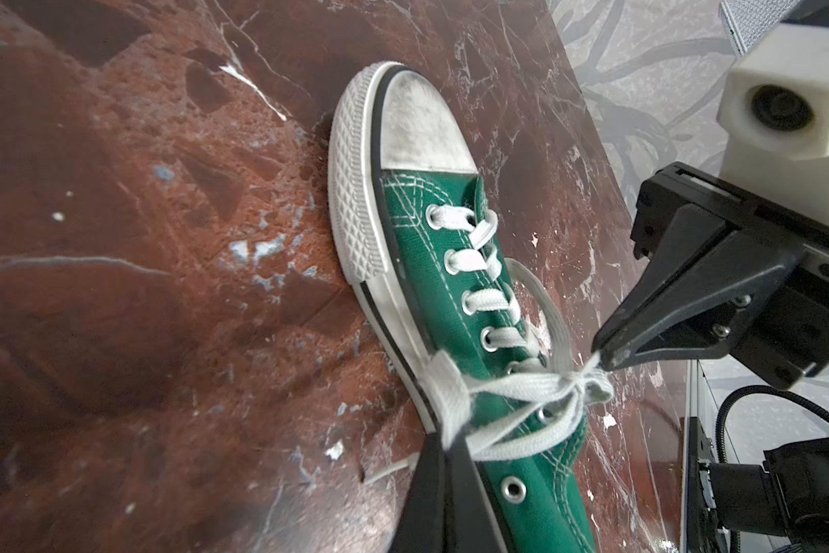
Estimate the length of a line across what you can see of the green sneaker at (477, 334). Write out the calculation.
True size ≈ 19.4 cm
Endpoints: (339, 103), (588, 521)
Size in pixels = √((588 - 339)² + (521 - 103)²) = 487 px
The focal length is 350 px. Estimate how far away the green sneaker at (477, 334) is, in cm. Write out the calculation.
Depth = focal length × true size / size in pixels = 350 × 19.4 / 487 = 13.9 cm
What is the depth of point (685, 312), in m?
0.146
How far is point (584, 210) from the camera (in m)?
0.425
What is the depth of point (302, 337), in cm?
12.6
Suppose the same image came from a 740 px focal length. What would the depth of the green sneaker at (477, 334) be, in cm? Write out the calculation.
Depth = focal length × true size / size in pixels = 740 × 19.4 / 487 = 29.5 cm
